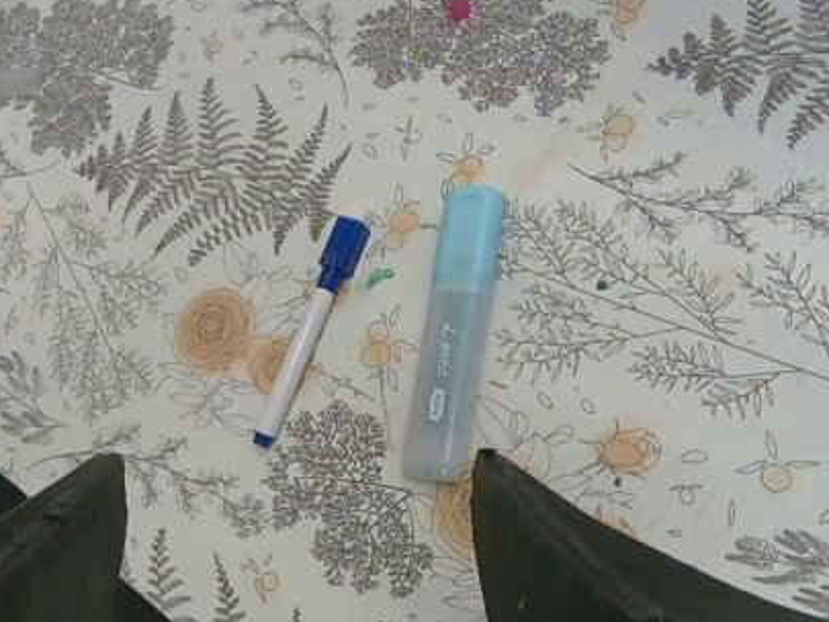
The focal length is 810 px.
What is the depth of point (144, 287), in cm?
39.1
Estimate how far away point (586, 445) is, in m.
0.292
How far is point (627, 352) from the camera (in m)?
0.296
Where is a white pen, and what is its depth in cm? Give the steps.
Location: (348, 238)
Edges: (256, 445), (360, 212)
Apparent size = √((360 − 256)² + (445 − 212)²) = 255 px
Real size ≈ 10.8 cm
Distance from the camera = focal length × real size ÷ apparent size = 810 × 10.8 ÷ 255 = 34.3 cm
